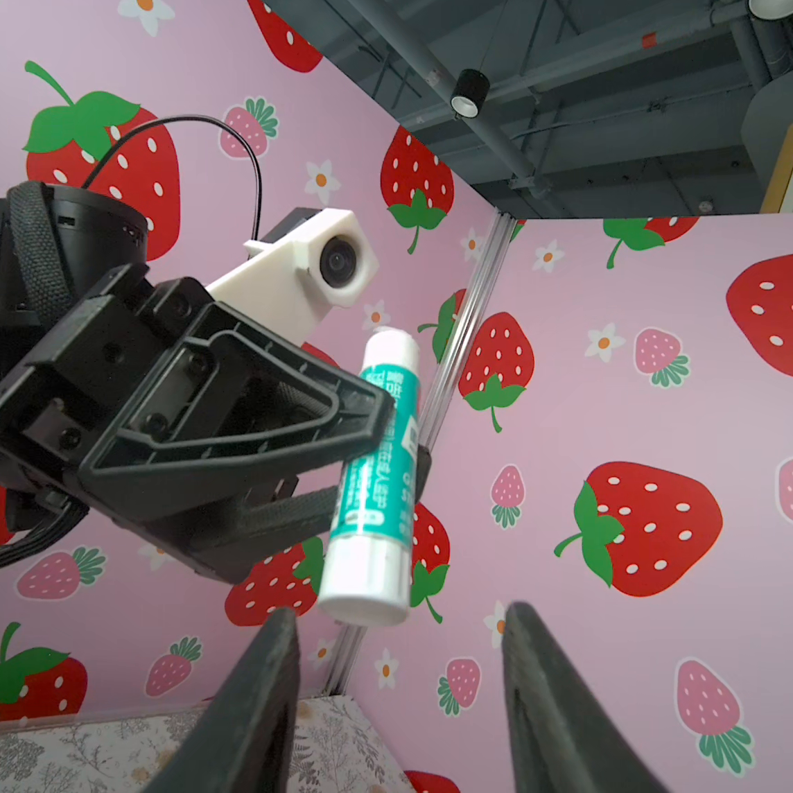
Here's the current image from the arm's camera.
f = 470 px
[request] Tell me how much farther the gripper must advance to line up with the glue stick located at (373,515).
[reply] around 2.0 cm
